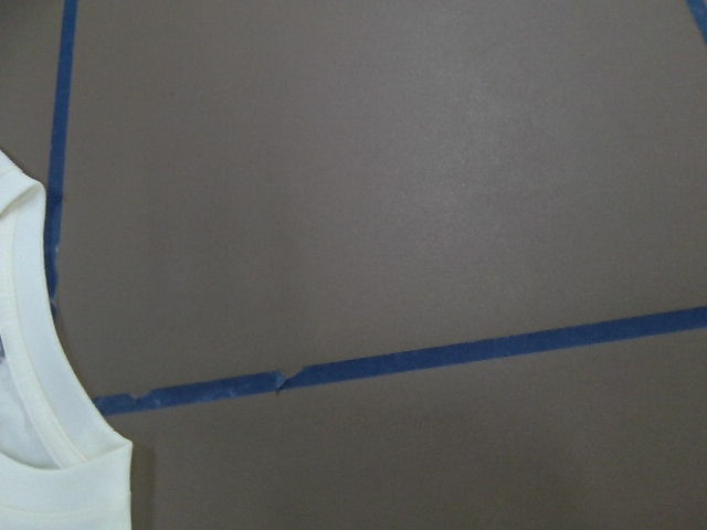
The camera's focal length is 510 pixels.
From where the picture was taken, the spot at pixel <190, 400> is about 255 mm away.
Weighing the spot at pixel <82, 173> against the spot at pixel <135, 346> for camera distance, the nearer is the spot at pixel <135, 346>.
Of the two, the spot at pixel <48, 498> and the spot at pixel <235, 149>, the farther is the spot at pixel <235, 149>.
The depth of the spot at pixel <277, 131> is 304 mm.
The camera sees the spot at pixel <273, 303> at a depth of 268 mm.
Taking depth into account, the spot at pixel <82, 173> and the spot at pixel <235, 149> are 95 mm apart.
